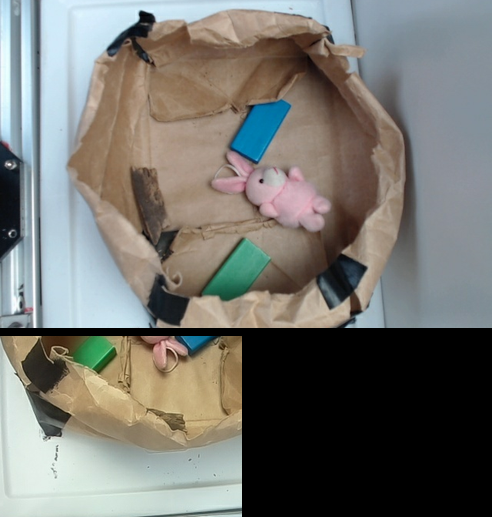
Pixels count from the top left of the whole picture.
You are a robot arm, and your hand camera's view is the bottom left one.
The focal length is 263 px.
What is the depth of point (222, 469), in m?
0.277
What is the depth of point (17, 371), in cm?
18.0
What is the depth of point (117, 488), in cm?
27.7
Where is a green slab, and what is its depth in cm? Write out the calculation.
Pixel: (94, 350)
Edges: (83, 342), (106, 365)
Span in pixels = √((106 - 83)² + (365 - 342)²) = 33 px
True span ≈ 3.4 cm
Depth = focal length · true span / span in pixels = 263 · 3.4 / 33 = 27.1 cm
